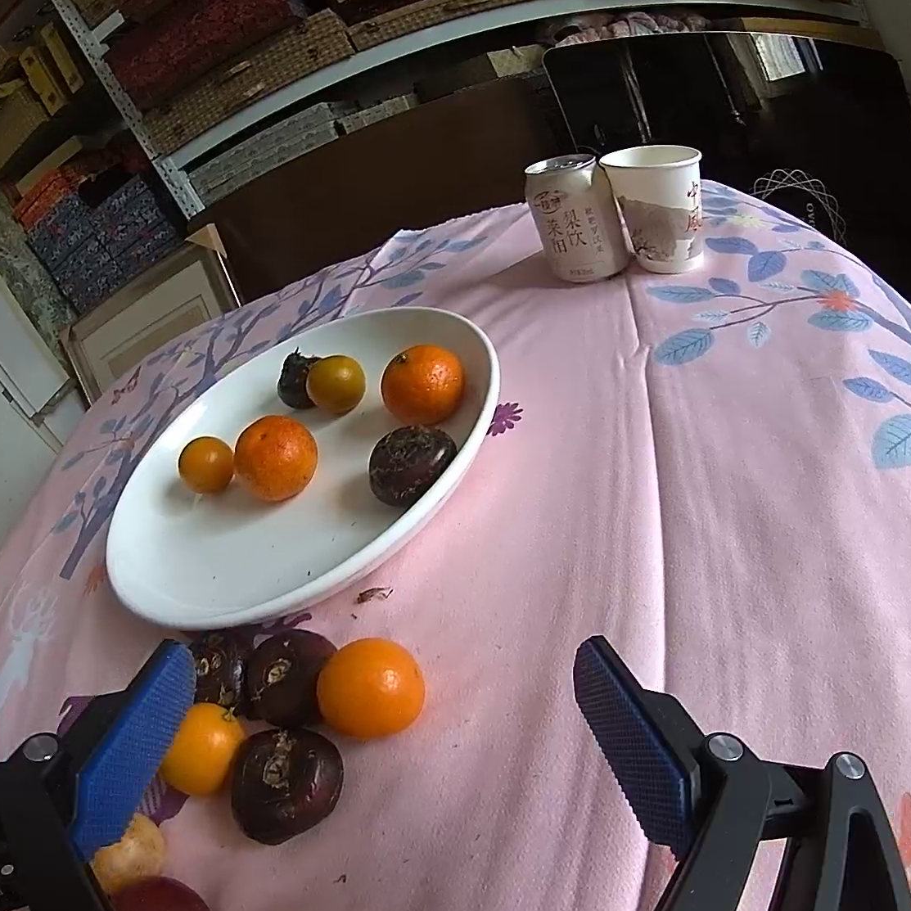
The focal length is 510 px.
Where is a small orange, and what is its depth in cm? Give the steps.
Position in the image: (372, 683)
Edge pixels: (320, 705), (421, 671)
Apparent size = sqrt((421 - 320)**2 + (705 - 671)**2) = 107 px
Real size ~ 3.6 cm
Distance = focal length * real size / apparent size = 510 * 3.6 / 107 = 17.2 cm
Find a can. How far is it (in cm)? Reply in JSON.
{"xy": [567, 192], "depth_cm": 27.6}
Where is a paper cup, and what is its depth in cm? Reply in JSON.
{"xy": [653, 181], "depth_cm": 23.6}
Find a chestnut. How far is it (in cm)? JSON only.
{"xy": [285, 772], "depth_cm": 15.7}
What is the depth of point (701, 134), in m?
0.66
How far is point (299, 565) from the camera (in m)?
0.24
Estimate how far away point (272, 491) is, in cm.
26.3
